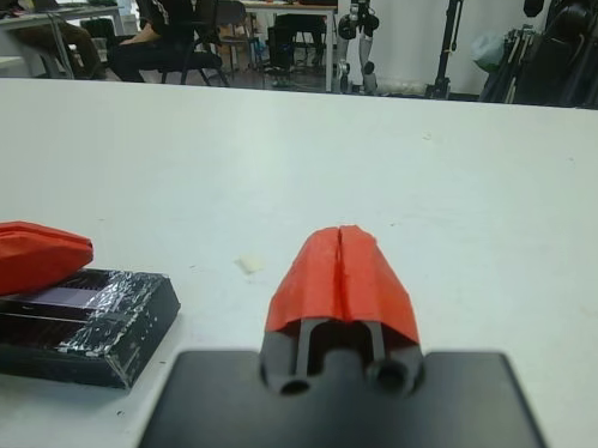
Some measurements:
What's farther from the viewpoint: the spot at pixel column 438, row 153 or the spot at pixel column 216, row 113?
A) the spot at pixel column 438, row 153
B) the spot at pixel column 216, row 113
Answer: B
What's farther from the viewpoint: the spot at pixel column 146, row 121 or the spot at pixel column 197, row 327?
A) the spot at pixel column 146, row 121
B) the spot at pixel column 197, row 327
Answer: A
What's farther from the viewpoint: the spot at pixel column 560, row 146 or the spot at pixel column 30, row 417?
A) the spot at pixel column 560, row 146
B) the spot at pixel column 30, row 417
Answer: A
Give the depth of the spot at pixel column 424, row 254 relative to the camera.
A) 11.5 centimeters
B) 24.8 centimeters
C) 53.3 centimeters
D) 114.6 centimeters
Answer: B
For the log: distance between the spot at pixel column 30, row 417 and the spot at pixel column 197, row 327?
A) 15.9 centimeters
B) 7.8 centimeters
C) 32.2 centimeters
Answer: B
